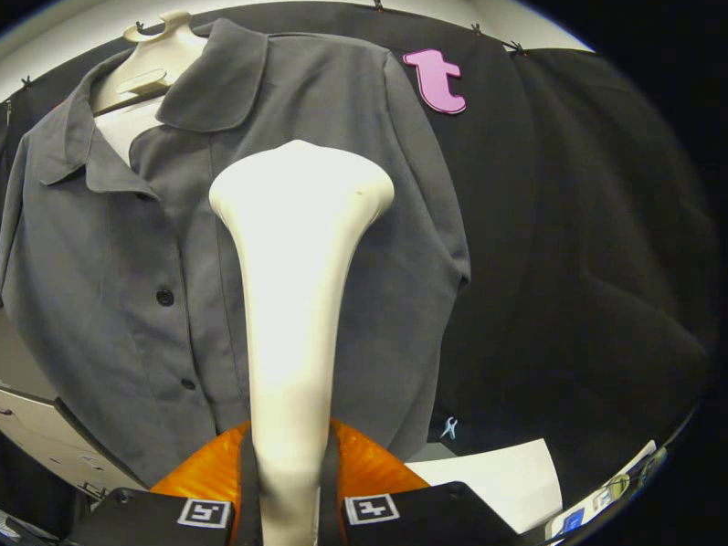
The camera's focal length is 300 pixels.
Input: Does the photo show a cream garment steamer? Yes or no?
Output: yes
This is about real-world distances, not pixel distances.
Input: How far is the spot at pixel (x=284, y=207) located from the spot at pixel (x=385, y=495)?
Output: roughly 11.9 cm
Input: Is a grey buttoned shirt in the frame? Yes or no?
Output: yes
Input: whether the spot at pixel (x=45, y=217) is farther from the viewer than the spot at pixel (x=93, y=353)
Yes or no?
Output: no
